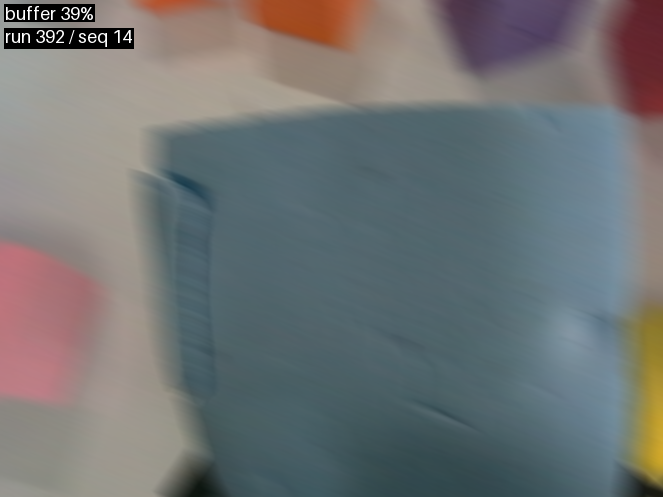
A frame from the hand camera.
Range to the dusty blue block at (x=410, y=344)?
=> 0.06 meters
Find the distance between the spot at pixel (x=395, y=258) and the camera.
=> 0.07 meters
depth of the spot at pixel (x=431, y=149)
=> 0.07 meters
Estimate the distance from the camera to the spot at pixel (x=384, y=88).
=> 0.33 meters
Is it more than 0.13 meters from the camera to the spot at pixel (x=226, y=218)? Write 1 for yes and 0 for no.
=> 0
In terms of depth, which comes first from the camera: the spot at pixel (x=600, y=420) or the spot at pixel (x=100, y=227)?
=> the spot at pixel (x=600, y=420)
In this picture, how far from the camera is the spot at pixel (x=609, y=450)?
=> 0.06 meters
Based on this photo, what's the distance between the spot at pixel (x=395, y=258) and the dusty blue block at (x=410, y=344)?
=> 0.01 meters
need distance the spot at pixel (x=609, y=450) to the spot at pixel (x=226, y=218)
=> 0.05 meters
